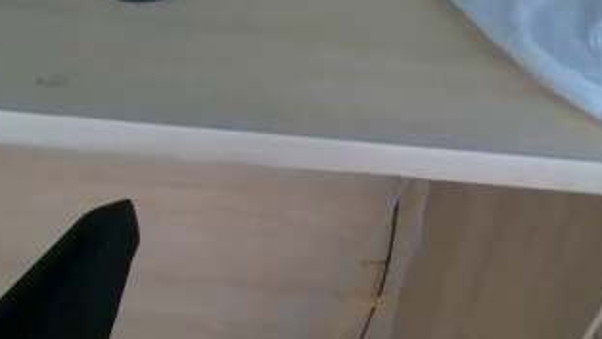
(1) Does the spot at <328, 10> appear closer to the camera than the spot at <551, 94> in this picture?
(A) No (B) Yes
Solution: (A) No
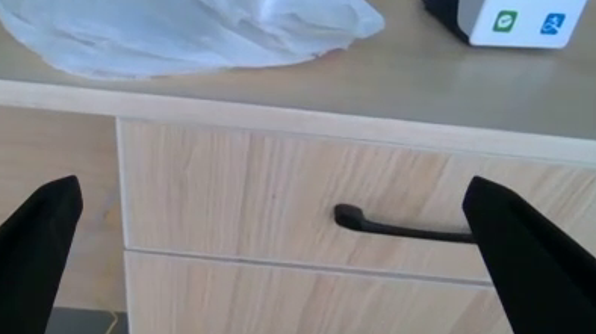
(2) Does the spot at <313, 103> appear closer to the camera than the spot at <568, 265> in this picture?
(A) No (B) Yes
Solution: (A) No
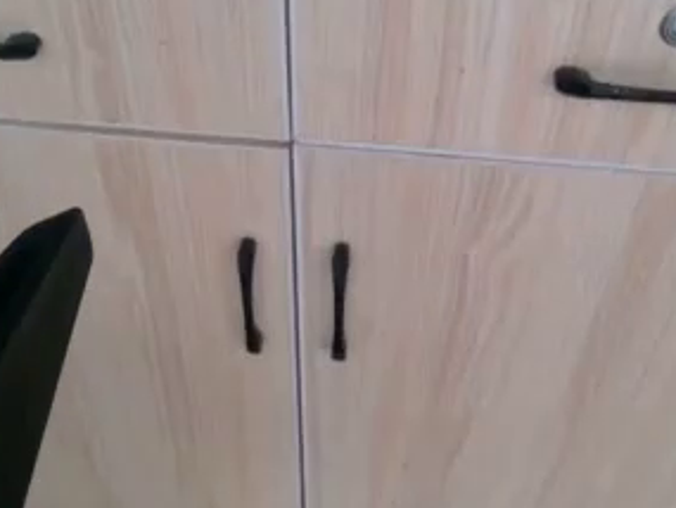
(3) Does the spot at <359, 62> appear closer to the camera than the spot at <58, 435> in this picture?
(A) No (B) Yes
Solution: (B) Yes
